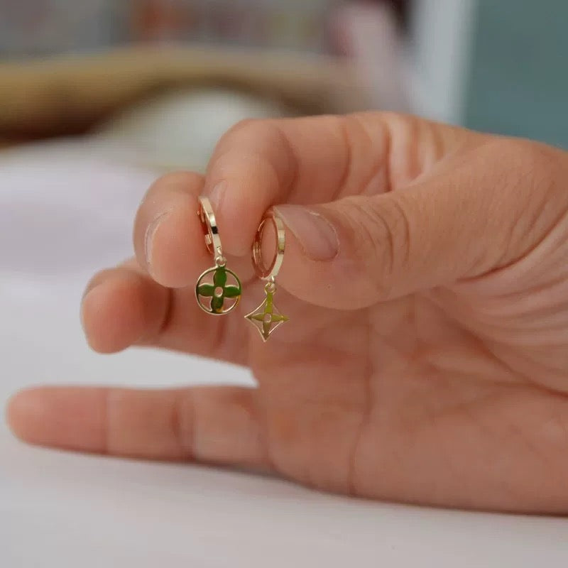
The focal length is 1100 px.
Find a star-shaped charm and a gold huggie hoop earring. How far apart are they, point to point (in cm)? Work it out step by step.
Star-shaped charm: at (266, 317), depth ≈ 21.0 cm
Gold huggie hoop earring: at (268, 307), depth ≈ 20.6 cm
Difference across the image ≈ 0.2 cm
Depth difference = 21.0 - 20.6 = 0.4 cm
Distance = √(difference across the image² + depth difference²) = √(0.2² + 0.4²) = 0.4 cm
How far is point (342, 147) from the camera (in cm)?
24.8
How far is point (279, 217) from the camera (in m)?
0.201
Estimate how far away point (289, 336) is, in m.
0.255
